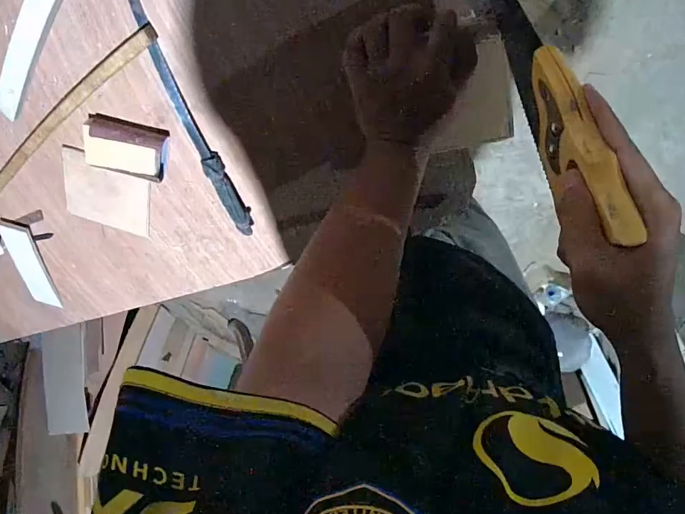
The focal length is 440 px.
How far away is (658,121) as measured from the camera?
1.17 m

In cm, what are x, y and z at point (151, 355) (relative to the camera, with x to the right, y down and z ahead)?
(-92.3, 46.8, 189.8)

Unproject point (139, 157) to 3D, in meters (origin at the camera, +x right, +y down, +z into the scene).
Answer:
(-0.236, -0.103, 0.452)

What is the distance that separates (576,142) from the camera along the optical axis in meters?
0.21

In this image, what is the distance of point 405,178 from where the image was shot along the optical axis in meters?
0.38

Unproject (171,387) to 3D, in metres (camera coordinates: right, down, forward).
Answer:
(-0.097, 0.071, 0.221)

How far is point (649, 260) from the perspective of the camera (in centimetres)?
19.0

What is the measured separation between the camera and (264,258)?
58.8cm

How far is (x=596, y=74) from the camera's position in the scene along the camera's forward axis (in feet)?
3.53

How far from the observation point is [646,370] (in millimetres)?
211

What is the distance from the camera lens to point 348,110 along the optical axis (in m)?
0.40

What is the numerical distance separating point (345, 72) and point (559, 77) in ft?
0.68

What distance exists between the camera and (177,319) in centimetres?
185.6
